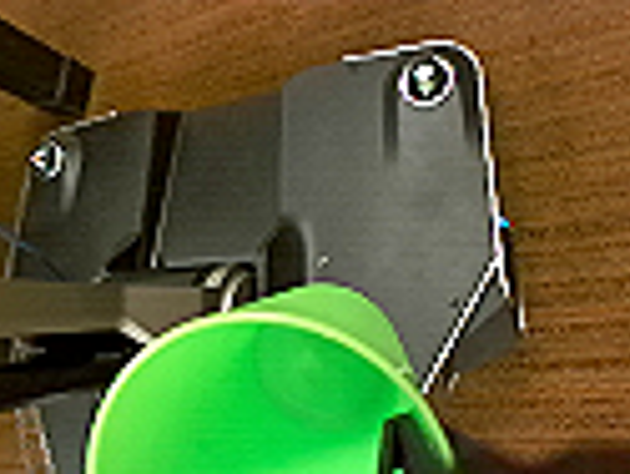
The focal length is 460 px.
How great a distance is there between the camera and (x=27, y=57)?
98.2 centimetres

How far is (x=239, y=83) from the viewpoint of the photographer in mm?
717

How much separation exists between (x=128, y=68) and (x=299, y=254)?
632mm

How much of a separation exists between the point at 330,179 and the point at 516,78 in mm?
297

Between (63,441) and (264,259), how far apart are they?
1.119 feet

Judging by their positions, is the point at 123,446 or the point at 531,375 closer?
the point at 123,446

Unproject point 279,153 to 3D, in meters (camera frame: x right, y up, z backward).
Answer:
(-0.043, 0.103, -0.568)

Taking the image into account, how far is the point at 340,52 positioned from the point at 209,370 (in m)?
0.603

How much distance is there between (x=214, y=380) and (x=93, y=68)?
1068 millimetres

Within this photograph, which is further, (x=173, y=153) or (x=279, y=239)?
(x=173, y=153)

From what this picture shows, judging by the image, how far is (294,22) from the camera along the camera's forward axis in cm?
74.7

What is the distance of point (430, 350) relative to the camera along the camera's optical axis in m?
0.409

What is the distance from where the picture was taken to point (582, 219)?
51.7cm

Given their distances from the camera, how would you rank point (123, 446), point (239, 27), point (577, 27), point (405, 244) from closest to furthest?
point (123, 446) → point (405, 244) → point (577, 27) → point (239, 27)

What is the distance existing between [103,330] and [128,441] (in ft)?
0.766

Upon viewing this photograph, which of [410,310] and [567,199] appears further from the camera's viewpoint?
[567,199]

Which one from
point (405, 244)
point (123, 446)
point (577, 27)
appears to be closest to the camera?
point (123, 446)

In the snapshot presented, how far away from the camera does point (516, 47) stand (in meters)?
0.592

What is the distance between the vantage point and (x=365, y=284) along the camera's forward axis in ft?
1.468

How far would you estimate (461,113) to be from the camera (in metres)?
0.456

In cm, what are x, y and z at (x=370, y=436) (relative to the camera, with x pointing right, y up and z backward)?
(2.1, -7.5, -17.0)

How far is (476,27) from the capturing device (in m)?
0.608

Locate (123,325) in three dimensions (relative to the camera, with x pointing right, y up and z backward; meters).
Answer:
(-0.140, -0.065, -0.346)
